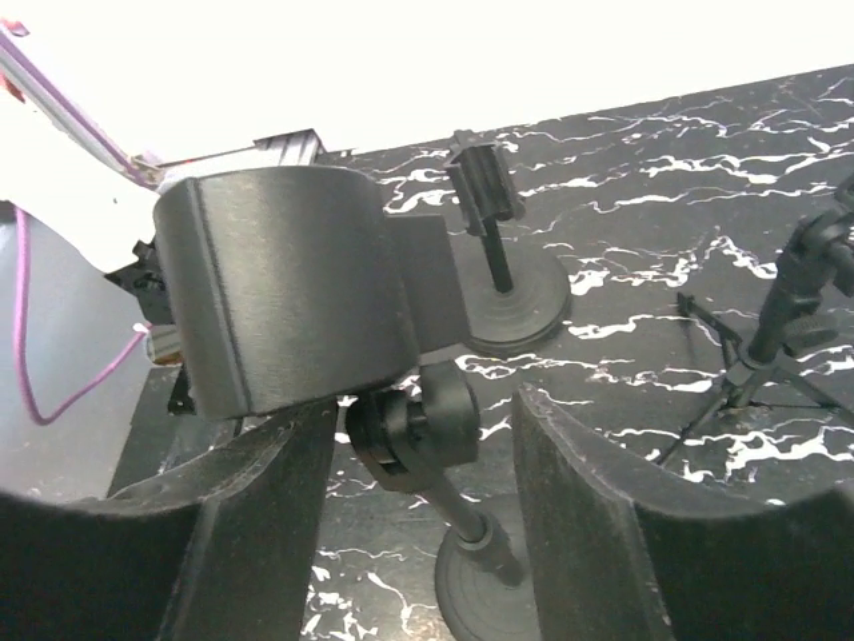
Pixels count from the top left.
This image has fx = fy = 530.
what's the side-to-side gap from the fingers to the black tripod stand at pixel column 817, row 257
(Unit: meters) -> right: 0.167m
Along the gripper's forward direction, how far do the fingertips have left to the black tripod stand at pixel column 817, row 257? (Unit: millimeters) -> 84mm
